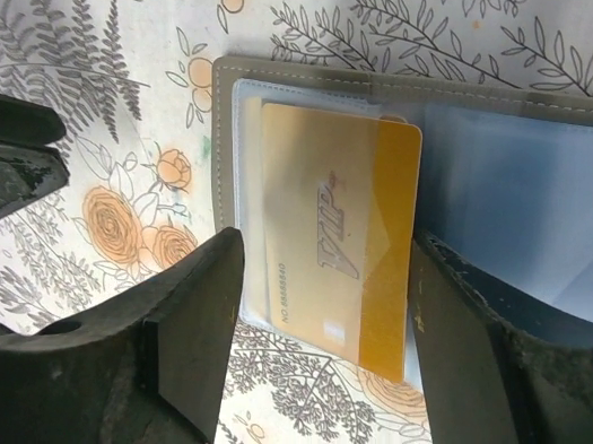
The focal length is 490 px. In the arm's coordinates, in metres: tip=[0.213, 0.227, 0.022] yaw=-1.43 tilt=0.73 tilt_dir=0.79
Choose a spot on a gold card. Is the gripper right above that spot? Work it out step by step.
Gold card: pixel (339, 158)
Going straight down, the gripper lands at: (327, 235)
Gap right in the picture ~ 0.004 m
Gap up in the picture ~ 0.025 m
Picture right, in the arm's axes = (cos(yaw), sin(yaw)) = (cos(-1.43), sin(-1.43)) = (0.140, -0.990)
Picture up, in the arm's axes = (-sin(yaw), cos(yaw)) = (0.990, 0.140)
Move = gap right * picture right + gap up * picture up = 0.004 * (0.140, -0.990) + 0.025 * (0.990, 0.140) = (0.025, 0.000) m
Goal = tip + move = (0.213, 0.227) + (0.025, 0.000) = (0.238, 0.227) m
Distance to move = sqrt(0.025**2 + 0.000**2) = 0.025 m
Lined up (within 0.02 m)? 0.025 >= 0.02, so no
